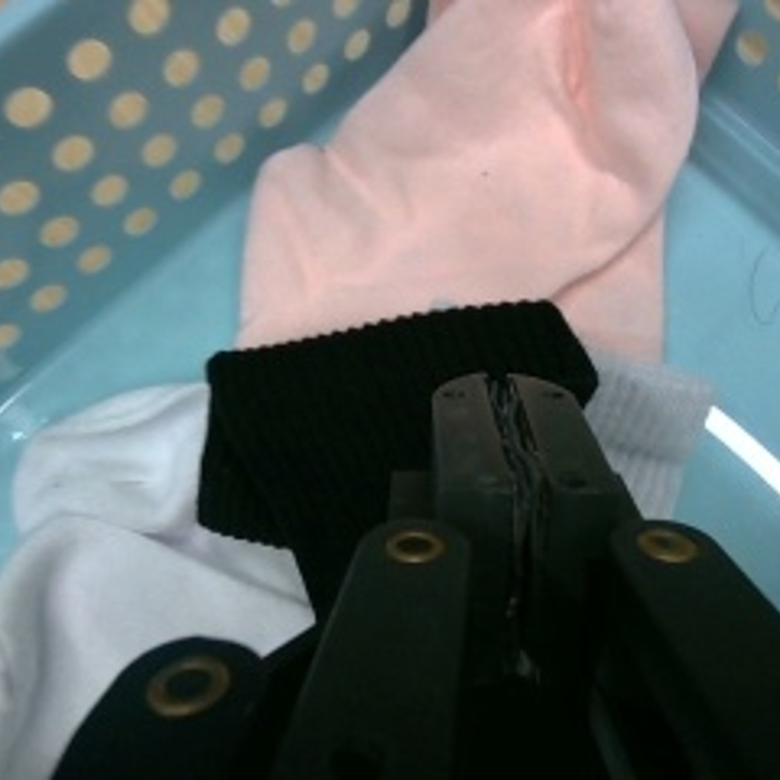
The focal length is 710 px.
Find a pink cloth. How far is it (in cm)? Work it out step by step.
Pixel: (479, 190)
Endpoints: (263, 166), (669, 179)
Apparent size = √((669 - 263)² + (179 - 166)²) = 406 px
Actual size ≈ 10.6 cm
Depth = focal length · actual size / apparent size = 710 · 10.6 / 406 = 18.5 cm
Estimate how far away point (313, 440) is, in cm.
14.4
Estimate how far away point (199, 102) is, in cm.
16.5
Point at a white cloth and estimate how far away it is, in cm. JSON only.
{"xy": [121, 580], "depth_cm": 16.9}
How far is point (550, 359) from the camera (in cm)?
14.7
